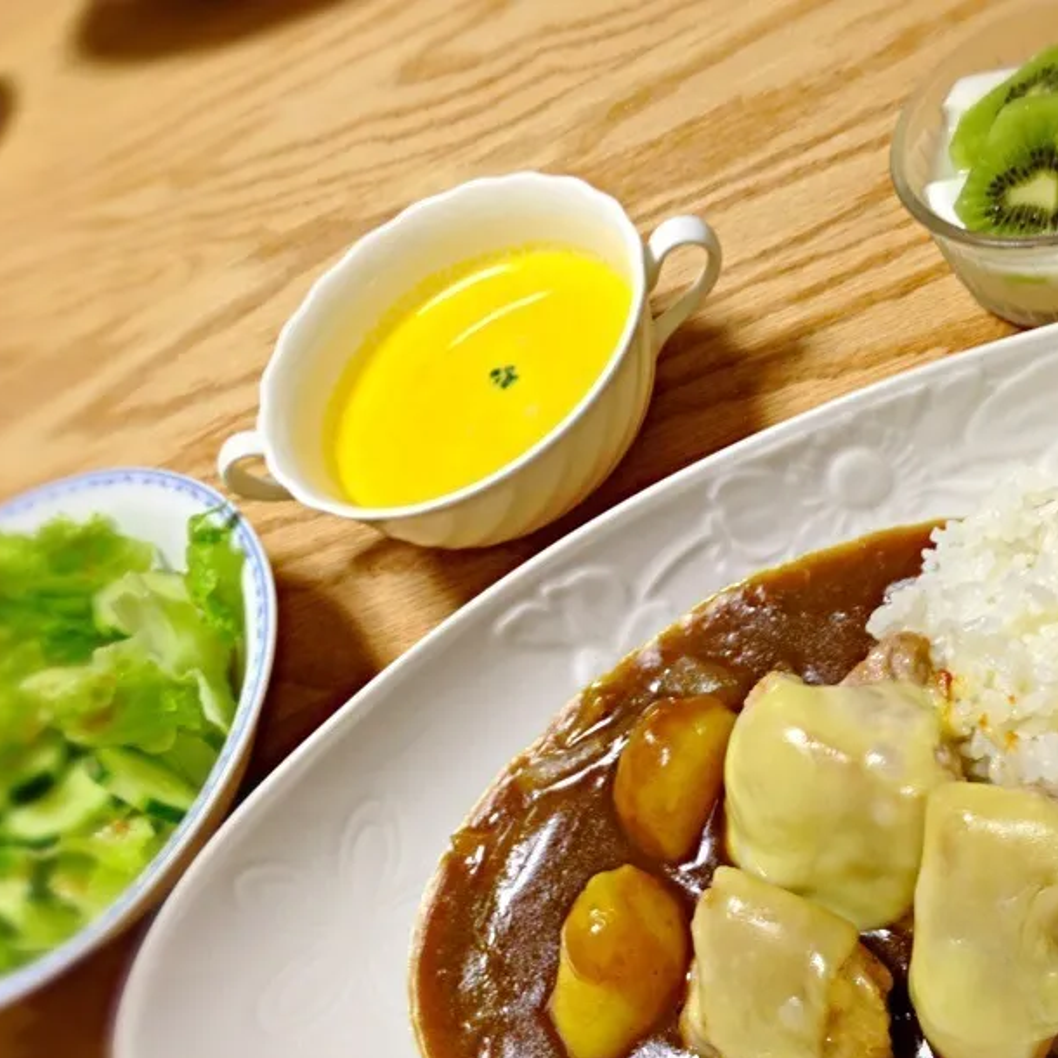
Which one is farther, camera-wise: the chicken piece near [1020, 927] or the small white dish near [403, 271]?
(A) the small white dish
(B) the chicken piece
(A) the small white dish
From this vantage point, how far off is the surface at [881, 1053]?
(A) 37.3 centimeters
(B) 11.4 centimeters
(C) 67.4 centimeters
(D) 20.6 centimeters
(A) 37.3 centimeters
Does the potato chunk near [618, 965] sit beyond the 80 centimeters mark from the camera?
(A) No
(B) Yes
(A) No
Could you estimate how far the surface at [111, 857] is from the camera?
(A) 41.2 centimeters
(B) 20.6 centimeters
(A) 41.2 centimeters
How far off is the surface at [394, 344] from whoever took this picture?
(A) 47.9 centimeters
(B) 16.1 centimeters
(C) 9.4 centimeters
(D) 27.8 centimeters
(A) 47.9 centimeters
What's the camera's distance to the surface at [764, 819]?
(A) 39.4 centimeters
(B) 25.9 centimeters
(A) 39.4 centimeters
